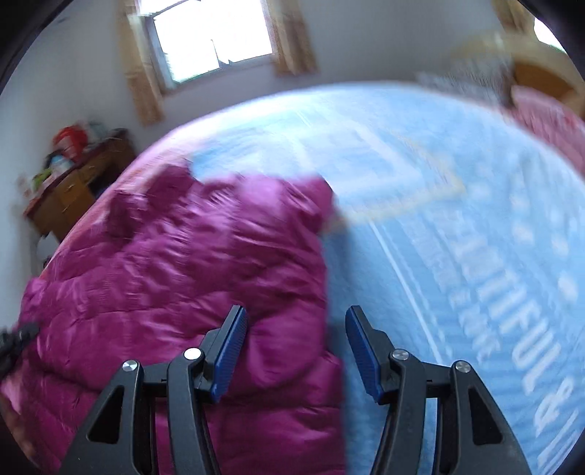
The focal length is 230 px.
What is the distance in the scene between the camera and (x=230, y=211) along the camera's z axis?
0.540 feet

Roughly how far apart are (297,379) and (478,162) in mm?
364

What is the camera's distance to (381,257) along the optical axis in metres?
0.163

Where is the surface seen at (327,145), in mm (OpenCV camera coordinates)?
(55, -172, 337)

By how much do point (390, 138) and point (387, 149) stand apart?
54mm

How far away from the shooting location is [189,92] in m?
1.411

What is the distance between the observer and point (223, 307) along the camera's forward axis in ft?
0.414

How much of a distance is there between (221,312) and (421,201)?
209 millimetres

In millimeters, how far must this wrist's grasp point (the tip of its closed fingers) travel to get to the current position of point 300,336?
23

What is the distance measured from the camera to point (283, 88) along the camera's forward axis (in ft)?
5.017

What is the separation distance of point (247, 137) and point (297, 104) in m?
0.354

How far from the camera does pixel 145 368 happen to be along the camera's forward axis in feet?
0.217

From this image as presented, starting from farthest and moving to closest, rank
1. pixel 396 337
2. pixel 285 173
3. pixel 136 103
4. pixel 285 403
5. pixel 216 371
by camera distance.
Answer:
pixel 136 103 > pixel 285 173 > pixel 396 337 > pixel 285 403 > pixel 216 371

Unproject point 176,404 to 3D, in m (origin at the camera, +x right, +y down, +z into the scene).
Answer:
(-0.035, 0.046, 0.049)

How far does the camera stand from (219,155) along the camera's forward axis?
1.325 ft

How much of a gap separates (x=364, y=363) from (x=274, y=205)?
0.113m

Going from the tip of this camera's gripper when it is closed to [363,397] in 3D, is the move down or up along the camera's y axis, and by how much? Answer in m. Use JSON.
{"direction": "down", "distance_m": 0.041}

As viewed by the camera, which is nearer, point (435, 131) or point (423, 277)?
point (423, 277)

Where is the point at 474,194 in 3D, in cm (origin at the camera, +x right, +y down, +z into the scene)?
(21.0, -6.6, 19.3)

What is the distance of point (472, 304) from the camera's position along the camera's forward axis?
116 millimetres

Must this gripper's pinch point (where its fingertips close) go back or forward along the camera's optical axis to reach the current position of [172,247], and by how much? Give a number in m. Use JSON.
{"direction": "forward", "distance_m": 0.035}

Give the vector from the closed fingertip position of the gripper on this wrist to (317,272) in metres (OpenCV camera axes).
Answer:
(0.013, -0.024, 0.002)

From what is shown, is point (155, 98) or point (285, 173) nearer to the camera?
point (285, 173)

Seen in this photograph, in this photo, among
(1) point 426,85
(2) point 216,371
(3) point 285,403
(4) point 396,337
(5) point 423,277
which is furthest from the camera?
(1) point 426,85

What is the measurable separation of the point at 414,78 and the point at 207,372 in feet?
7.858

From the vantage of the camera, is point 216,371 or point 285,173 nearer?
point 216,371

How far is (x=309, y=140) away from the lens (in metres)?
0.368
